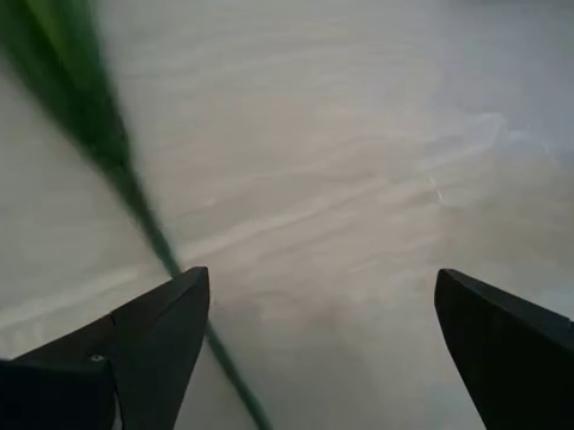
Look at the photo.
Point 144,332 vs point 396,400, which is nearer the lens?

Point 144,332.

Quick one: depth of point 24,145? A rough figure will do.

6 in.

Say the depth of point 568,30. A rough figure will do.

9 in.

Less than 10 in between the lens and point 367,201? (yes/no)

Yes.

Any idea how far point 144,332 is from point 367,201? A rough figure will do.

5 in.

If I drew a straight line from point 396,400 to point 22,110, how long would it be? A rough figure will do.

8 in.

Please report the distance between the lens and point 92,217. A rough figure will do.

6 in.

